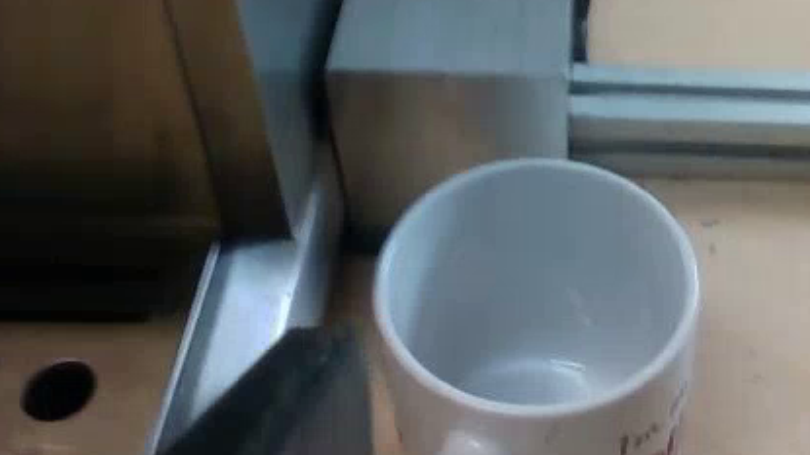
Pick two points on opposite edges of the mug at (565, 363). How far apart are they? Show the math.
True size ≈ 7.6 cm
Edge pixels: (379, 363), (691, 363)
Size in the image = 691 - 379 = 312 px
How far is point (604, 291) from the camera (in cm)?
34.0
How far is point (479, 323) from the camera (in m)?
0.349
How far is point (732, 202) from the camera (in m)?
0.442
